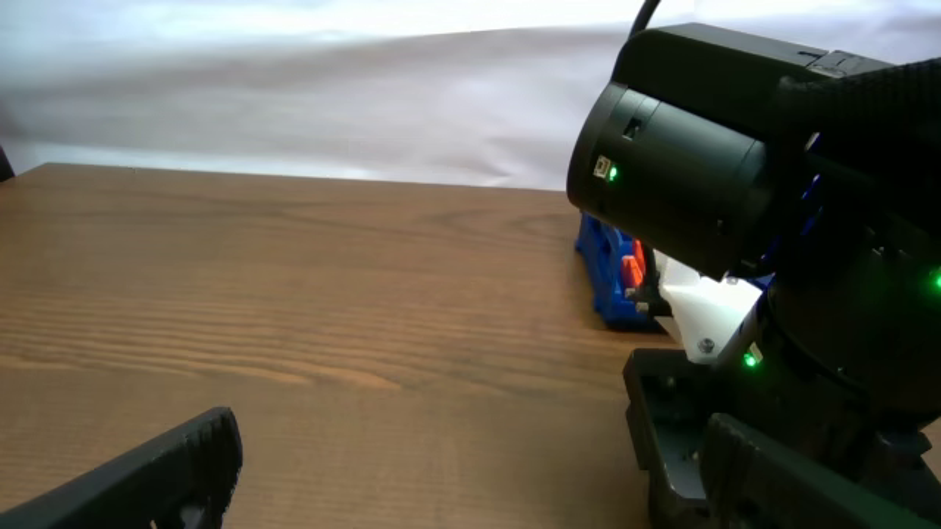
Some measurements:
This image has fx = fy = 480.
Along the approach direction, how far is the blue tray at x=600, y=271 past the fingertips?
293 mm.
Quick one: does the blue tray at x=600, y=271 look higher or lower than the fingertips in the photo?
Higher.
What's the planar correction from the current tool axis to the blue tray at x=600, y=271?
Right 110 mm, then down 109 mm.
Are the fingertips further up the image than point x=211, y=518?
Yes.
